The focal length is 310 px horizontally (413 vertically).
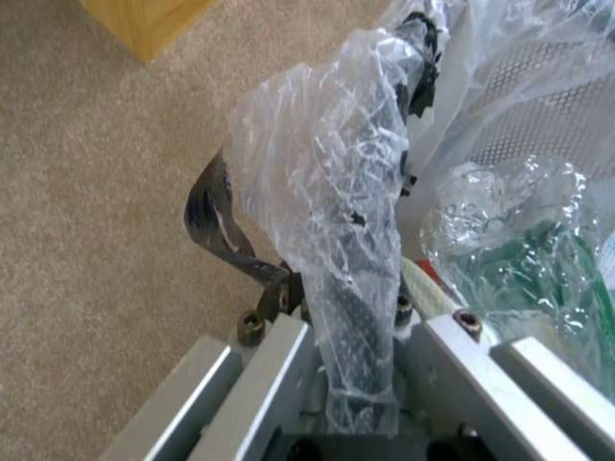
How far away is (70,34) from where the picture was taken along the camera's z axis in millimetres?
476

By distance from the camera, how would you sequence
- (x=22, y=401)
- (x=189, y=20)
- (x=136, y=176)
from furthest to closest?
(x=189, y=20) > (x=136, y=176) > (x=22, y=401)

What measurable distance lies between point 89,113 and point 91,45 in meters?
0.10

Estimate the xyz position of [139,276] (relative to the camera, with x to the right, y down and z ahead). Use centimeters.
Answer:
(-21.1, 4.1, 39.4)

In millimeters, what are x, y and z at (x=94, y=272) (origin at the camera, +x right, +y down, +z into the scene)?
(-262, 37, 383)

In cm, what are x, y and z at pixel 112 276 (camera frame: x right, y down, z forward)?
(-24.2, 4.1, 38.6)

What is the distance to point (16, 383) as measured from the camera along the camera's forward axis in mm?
330

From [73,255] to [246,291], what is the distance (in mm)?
214

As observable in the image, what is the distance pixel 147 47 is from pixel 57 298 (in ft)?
0.99

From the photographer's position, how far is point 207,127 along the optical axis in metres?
0.49

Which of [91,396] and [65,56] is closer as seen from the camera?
[91,396]

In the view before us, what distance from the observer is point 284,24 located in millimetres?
608

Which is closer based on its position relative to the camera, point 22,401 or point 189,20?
point 22,401

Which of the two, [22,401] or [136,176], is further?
[136,176]

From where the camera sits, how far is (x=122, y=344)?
366 mm

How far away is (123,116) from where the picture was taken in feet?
1.50

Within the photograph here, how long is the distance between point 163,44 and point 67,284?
0.31 metres

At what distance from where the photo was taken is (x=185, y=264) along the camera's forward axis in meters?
0.41

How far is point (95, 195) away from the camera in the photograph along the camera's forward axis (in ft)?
1.35

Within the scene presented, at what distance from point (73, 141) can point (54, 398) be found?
251mm

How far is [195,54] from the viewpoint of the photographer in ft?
1.73

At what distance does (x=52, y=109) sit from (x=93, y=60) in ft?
0.28

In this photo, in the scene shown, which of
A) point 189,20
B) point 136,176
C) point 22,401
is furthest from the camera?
point 189,20
